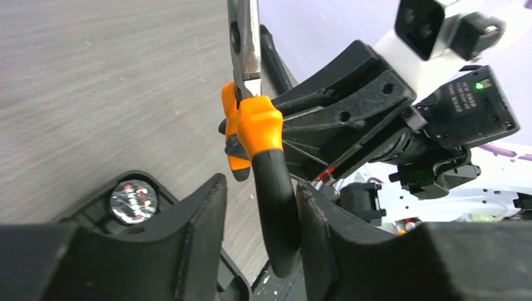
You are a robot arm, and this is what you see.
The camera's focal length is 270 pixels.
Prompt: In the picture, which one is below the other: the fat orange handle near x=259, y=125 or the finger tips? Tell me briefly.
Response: In the picture, the finger tips are below the fat orange handle near x=259, y=125.

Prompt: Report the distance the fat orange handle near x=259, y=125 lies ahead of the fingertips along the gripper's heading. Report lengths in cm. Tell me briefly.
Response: Close to 0.9 centimetres.

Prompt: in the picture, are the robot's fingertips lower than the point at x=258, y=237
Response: No.

